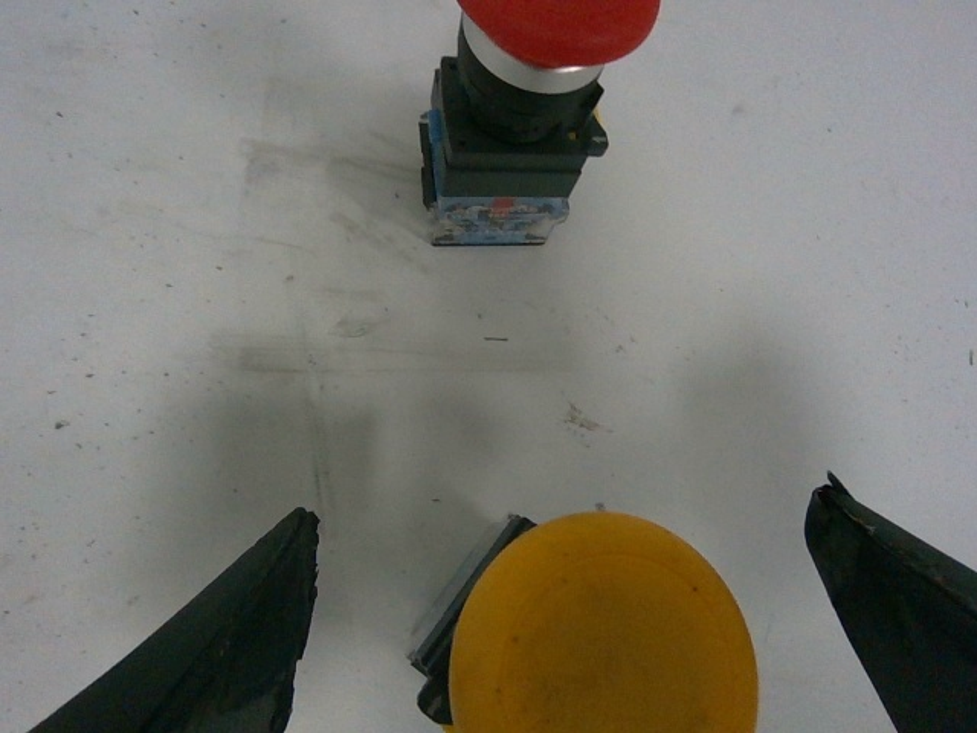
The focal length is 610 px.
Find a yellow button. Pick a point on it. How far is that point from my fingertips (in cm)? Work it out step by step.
Where the fingertips would meet: at (537, 510), depth ~ 10.0 cm
Yellow button: at (599, 626), depth ~ 7.1 cm
Ahead = object depth - fingertip depth = 7.1 - 10.0 = -2.9 cm
Right of the fingertips ~ 0.5 cm
Down from the fingertips ~ 0.7 cm
Straight-line distance = sqrt(ahead**2 + right**2 + down**2) = sqrt((-2.9)**2 + 0.5**2 + 0.7**2) = 3.0 cm
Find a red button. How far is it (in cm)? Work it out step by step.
Position in the image: (551, 34)
Edges: (487, 34), (648, 34)
Size in the image = 648 - 487 = 161 px
Physical size ~ 2.8 cm
Distance from the camera = focal length * physical size / size in the image = 610 * 2.8 / 161 = 10.6 cm
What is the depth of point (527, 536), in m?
0.076
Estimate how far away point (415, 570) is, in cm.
14.1
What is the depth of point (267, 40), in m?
0.173
